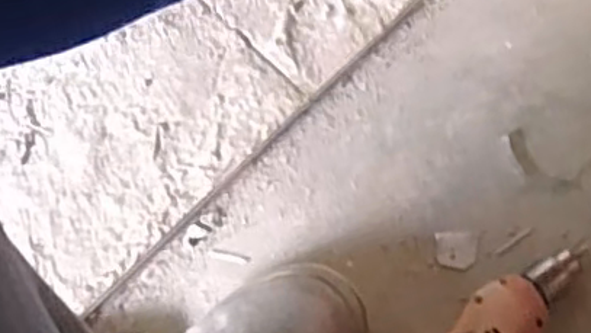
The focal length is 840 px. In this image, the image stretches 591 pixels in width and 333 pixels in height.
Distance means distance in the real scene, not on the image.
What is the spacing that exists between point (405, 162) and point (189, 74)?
211 mm

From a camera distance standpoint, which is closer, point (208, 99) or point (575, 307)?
point (575, 307)

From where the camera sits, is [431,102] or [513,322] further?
[431,102]

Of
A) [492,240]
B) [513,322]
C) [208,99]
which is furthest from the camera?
[208,99]

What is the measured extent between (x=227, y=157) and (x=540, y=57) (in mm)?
292

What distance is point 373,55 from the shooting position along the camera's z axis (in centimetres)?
75.8

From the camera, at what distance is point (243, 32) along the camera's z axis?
0.774m

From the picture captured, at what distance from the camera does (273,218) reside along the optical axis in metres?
0.731

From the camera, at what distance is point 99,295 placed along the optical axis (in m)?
0.721

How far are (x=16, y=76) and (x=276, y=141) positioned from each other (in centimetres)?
25.6

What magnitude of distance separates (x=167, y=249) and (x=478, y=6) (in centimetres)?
35.3

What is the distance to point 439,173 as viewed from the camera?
0.715 meters

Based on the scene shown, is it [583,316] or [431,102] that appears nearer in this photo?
[583,316]

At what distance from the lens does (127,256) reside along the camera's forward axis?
2.373ft

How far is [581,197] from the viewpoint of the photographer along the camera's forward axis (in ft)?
2.240

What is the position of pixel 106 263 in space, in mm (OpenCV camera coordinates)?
(-156, 80, 724)

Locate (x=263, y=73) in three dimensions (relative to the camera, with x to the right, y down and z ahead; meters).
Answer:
(-0.028, -0.083, 0.755)

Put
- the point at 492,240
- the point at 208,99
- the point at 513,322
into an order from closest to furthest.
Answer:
the point at 513,322 < the point at 492,240 < the point at 208,99

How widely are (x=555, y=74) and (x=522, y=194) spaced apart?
0.117 meters

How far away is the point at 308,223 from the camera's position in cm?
72.3

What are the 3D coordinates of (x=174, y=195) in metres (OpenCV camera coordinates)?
(-0.102, 0.024, 0.733)

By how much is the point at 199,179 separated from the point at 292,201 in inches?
3.21

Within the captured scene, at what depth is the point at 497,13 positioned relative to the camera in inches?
29.75
